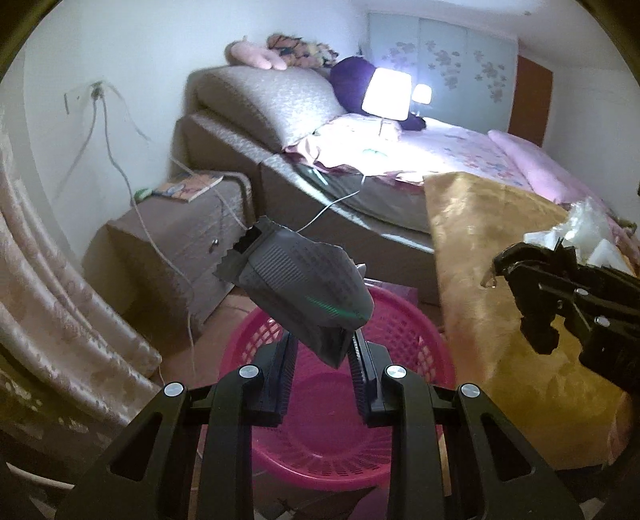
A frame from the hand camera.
(1) Is the surface at <184, 187> more than 60 centimetres from where the picture was taken?
Solution: Yes.
(2) What's nearer the camera in this picture, the surface at <496, 157> or the pink basket at <404, 327>?
Solution: The pink basket at <404, 327>.
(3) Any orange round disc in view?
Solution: No.
(4) camera distance: the surface at <393, 225> less than the surface at <149, 423>?
Solution: No.
